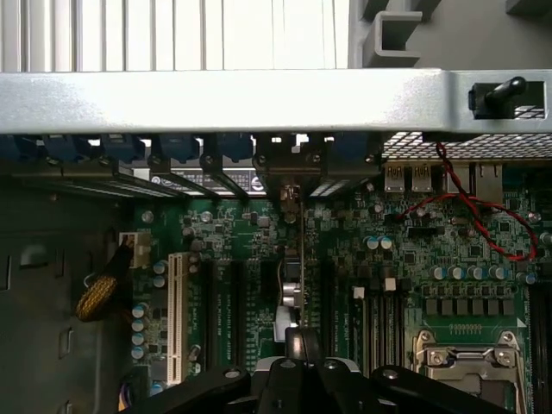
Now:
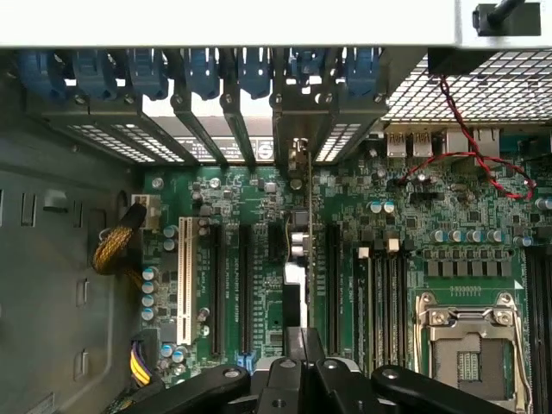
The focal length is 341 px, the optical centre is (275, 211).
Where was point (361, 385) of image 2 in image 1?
on the gripper
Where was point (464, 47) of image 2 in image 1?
[459, 131]
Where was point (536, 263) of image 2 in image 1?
[541, 300]
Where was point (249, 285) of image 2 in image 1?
[241, 322]
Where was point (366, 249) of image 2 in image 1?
[361, 289]
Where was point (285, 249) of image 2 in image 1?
[278, 289]
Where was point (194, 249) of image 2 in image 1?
[184, 287]
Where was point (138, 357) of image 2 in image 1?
[126, 402]
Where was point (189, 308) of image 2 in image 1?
[179, 347]
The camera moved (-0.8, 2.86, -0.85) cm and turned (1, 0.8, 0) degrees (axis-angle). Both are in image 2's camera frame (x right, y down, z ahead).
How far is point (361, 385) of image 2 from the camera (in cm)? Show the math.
Same point in image 1: it moves with the camera, so can't triangulate
Depth ≈ 9.3 cm
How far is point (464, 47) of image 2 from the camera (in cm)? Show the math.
Same point in image 1: (459, 131)
Lens distortion: small
With the camera's turn undone = (459, 131) rotated by (-1, -0.8, 0) degrees = (452, 138)
Disparity in y = 138 − 47 = 91 px
Pixels from centre = 138 − 211 = -73 px
Depth = (focal length × move down − pixels from centre × move ahead) / disparity = (341 × 2.86 − (-73) × (-0.85)) / 91 = (975.26 − 62.05) / 91 = 913.21 / 91 = 10.0 cm
